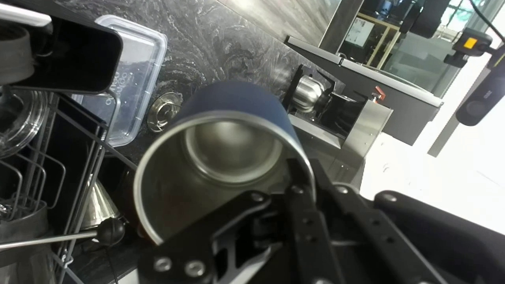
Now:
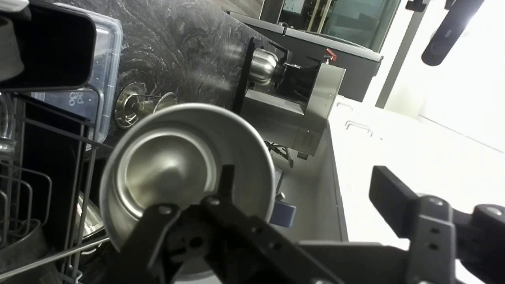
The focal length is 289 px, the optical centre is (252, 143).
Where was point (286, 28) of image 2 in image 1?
[343, 59]
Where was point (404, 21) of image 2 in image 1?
[476, 69]
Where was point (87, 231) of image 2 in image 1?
[96, 221]
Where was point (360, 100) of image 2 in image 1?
[411, 143]
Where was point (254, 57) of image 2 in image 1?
[300, 84]
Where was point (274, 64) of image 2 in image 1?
[318, 94]
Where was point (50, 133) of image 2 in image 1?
[72, 128]
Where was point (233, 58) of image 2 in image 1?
[277, 82]
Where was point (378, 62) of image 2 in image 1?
[436, 107]
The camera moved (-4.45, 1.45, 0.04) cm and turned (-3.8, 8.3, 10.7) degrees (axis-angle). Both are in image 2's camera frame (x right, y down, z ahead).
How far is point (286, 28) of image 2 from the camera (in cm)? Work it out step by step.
Match in image 1: (343, 59)
Lens distortion: small
Corrected for the turn = (343, 59) rotated by (3.8, -8.3, -10.7) degrees = (282, 29)
Parallax in x = 282 − 286 = -4 px, too small to triangulate
Depth by eye ≈ 318.8 cm
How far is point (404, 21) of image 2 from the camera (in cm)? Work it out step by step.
Match in image 1: (476, 69)
Lens distortion: small
Corrected for the turn = (476, 69) rotated by (3.8, -8.3, -10.7) degrees = (402, 22)
Parallax in x = 402 − 404 = -2 px, too small to triangulate
Depth by eye ≈ 434.2 cm
